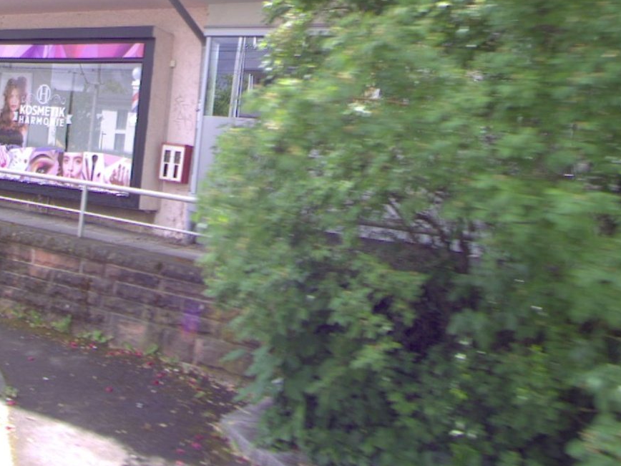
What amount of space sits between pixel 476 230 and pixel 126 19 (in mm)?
8767

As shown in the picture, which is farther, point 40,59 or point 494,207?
point 40,59

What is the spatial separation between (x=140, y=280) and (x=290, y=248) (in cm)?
215

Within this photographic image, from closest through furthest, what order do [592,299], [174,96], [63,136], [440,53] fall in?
1. [592,299]
2. [440,53]
3. [174,96]
4. [63,136]

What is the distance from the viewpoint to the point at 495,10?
260cm

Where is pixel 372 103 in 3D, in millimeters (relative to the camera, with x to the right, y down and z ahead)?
(181, -378, 2168)

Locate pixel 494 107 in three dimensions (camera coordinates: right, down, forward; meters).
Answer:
(0.58, -0.39, 2.35)

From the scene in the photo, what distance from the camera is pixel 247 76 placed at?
9.08 m

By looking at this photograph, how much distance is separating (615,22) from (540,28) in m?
0.20

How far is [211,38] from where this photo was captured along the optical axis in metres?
8.71

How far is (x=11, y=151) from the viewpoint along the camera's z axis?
10937 mm

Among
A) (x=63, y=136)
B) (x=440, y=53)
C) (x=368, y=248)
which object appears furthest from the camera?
(x=63, y=136)

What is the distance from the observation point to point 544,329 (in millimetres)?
2692

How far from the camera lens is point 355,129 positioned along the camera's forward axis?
2.20m

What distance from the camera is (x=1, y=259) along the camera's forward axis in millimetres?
5553

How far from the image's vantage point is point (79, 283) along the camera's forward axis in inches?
204

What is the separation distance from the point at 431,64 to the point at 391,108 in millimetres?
191

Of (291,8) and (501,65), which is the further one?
(291,8)

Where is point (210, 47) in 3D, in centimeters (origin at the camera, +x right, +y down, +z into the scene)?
(-126, -224, 871)

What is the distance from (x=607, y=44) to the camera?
86.0 inches

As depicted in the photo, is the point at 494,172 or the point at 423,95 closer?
the point at 494,172

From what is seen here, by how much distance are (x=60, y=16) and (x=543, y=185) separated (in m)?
9.63

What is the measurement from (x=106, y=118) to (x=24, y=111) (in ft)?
4.12
